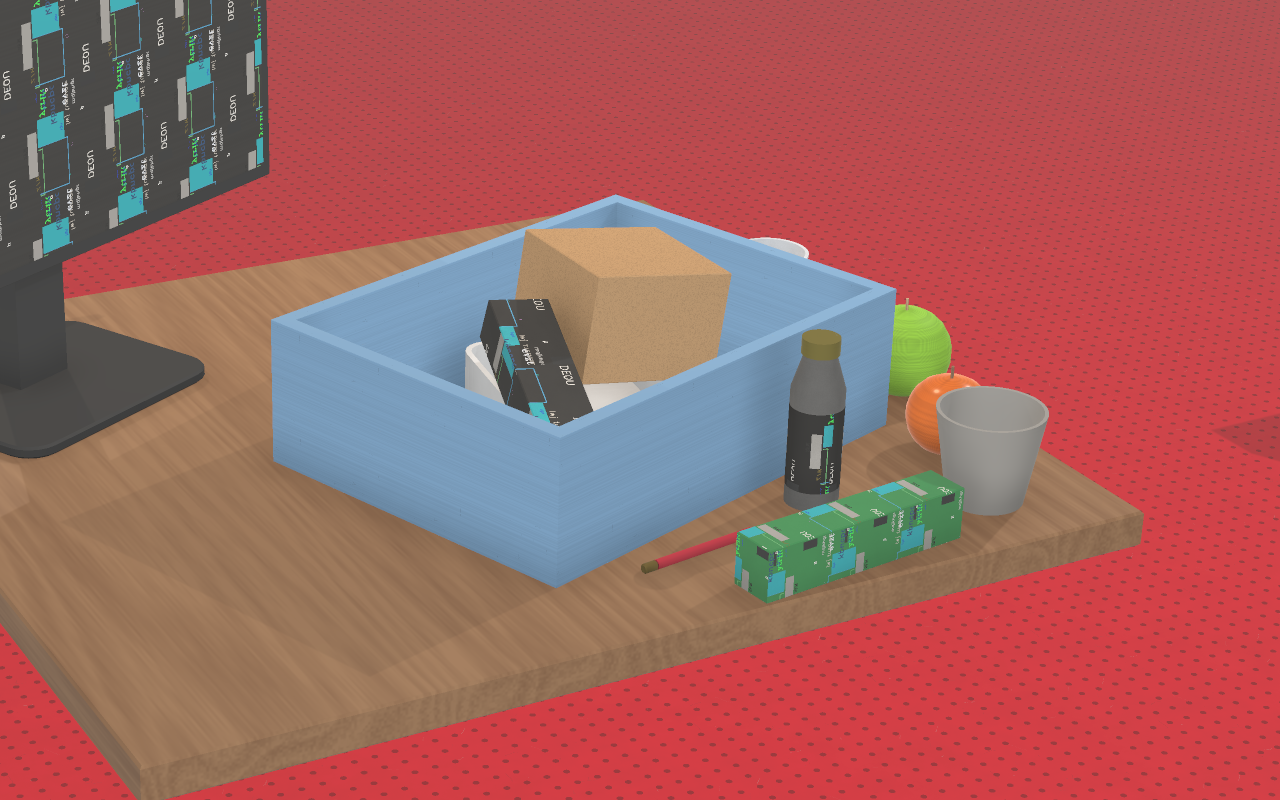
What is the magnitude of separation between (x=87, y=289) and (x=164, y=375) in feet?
6.13

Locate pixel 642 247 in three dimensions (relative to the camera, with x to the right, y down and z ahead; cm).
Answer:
(0.2, -12.2, 231.8)

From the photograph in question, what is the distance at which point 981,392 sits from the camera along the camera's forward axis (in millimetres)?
2259

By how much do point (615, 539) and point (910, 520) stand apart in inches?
8.63

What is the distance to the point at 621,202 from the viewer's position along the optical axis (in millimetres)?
2481

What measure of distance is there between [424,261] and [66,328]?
0.36m

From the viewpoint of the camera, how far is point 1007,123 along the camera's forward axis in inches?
198.40

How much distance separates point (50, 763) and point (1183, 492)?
1506 millimetres

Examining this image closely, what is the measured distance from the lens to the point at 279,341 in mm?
2220

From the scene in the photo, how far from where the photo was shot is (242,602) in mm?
2056

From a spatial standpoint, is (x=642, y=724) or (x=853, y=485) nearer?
(x=853, y=485)

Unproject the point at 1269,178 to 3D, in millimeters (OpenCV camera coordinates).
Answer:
(1049, -369, 4827)

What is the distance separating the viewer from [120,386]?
236.2cm

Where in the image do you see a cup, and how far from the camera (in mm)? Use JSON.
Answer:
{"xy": [990, 445], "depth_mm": 2189}

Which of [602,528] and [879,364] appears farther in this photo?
[879,364]

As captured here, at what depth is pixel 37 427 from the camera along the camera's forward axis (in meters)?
2.29

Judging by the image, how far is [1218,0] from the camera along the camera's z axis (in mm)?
5787

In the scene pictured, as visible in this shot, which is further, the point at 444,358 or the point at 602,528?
the point at 444,358
